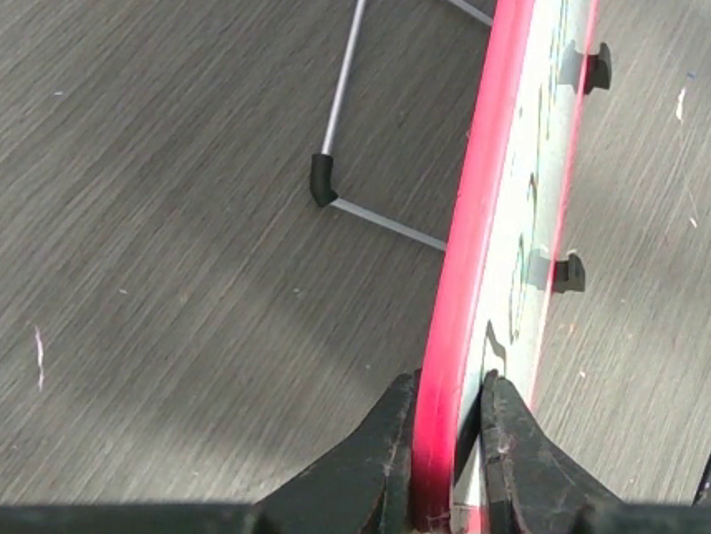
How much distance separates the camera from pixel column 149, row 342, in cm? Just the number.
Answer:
32.7
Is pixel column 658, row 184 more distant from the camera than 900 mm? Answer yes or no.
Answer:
No
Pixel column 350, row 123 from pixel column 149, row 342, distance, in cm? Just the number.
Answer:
15.2
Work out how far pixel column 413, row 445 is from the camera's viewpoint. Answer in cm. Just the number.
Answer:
10.6
